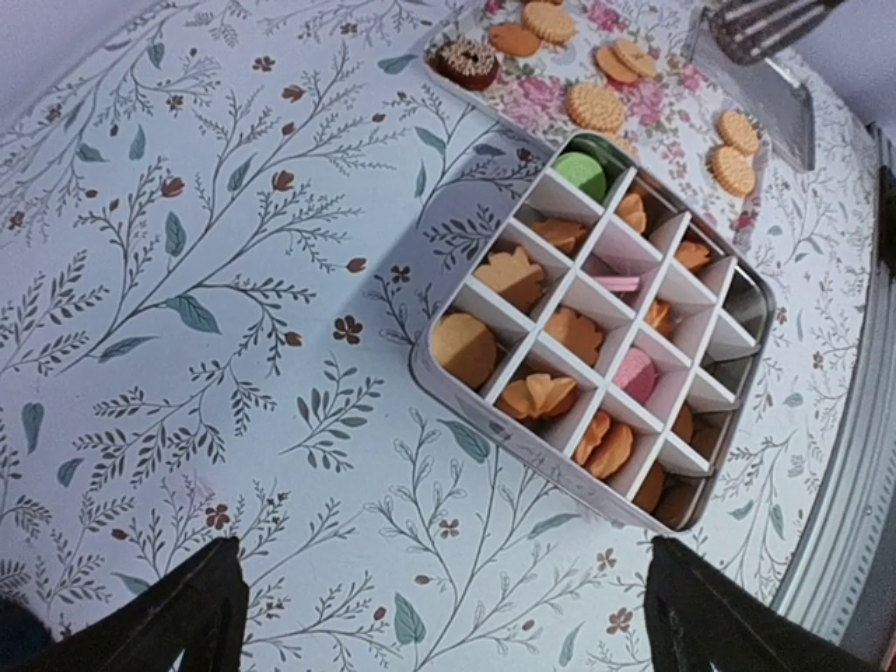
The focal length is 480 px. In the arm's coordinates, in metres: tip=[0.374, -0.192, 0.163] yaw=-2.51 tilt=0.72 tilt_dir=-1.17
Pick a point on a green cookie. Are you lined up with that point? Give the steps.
Green cookie: at (580, 168)
Where the gripper would land if lowered straight down: (386, 498)
Offset right in the picture ≈ 0.113 m
Offset up in the picture ≈ 0.196 m
Picture right, in the arm's axes = (cos(yaw), sin(yaw)) = (cos(-2.51), sin(-2.51)) = (-0.807, -0.590)
Picture up, in the arm's axes = (-sin(yaw), cos(yaw)) = (0.590, -0.807)
Move = offset right * picture right + offset up * picture up = 0.113 * (-0.807, -0.590) + 0.196 * (0.590, -0.807) = (0.024, -0.225) m
Goal = tip + move = (0.374, -0.192) + (0.024, -0.225) = (0.398, -0.417) m
Length of the move = sqrt(0.024^2 + (-0.225)^2) = 0.226 m
Lined up (within 0.02 m)? 0.226 >= 0.02, so no
